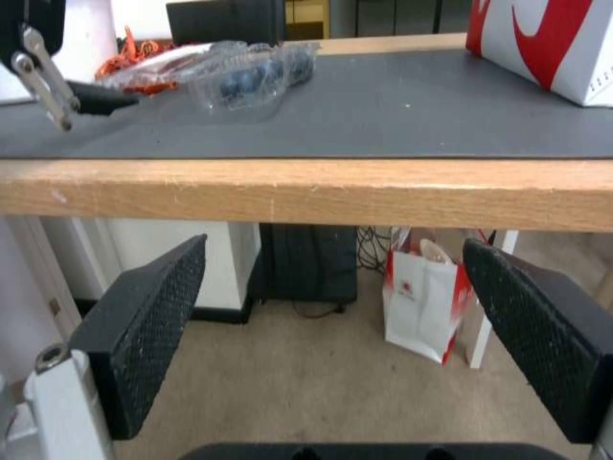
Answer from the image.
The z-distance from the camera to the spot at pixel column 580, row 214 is seventeen centimetres.
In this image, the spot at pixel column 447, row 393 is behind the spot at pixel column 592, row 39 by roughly seventy-two centimetres.
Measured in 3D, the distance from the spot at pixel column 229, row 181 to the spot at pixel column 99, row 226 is one hundred eleven centimetres.
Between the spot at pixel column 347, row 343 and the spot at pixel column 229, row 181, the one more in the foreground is the spot at pixel column 229, row 181.
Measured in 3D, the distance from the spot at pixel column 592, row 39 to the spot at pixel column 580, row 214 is fifteen centimetres.
